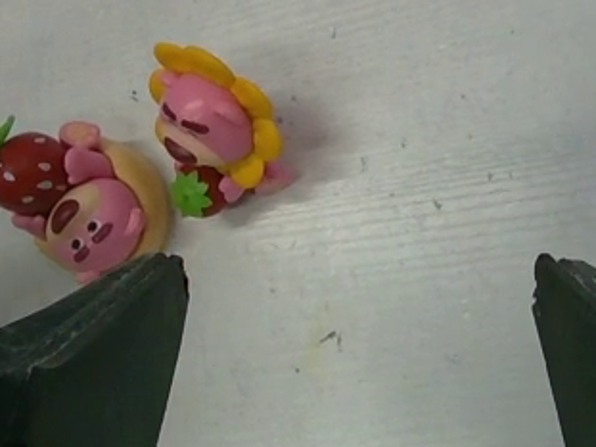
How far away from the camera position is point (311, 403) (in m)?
0.278

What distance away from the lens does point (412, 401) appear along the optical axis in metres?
0.265

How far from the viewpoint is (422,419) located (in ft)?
0.862

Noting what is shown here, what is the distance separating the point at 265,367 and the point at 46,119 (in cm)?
14.7

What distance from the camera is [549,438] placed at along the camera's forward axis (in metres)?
0.247

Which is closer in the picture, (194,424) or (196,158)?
(196,158)

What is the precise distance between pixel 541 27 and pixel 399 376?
134 mm

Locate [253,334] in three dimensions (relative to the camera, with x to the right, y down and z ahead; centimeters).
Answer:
(-1.6, 4.1, 29.0)

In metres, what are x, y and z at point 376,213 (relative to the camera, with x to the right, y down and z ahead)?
(0.029, -0.004, 0.276)

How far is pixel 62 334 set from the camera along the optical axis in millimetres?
102

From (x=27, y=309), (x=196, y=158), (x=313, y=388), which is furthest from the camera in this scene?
(x=27, y=309)

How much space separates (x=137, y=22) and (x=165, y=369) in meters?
0.219

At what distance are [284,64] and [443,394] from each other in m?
0.138

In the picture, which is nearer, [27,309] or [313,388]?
[313,388]

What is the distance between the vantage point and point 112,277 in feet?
0.420

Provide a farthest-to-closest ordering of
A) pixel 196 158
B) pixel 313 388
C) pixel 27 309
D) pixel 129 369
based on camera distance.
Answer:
1. pixel 27 309
2. pixel 313 388
3. pixel 196 158
4. pixel 129 369

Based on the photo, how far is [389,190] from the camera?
0.275m

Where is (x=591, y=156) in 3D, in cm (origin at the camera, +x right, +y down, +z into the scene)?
(10.0, -2.3, 24.9)

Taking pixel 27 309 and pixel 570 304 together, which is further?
pixel 27 309

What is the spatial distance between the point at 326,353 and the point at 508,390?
6.5cm

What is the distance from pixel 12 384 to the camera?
0.086 meters

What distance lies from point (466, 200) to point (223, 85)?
0.093 m

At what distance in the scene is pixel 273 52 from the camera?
29.9cm
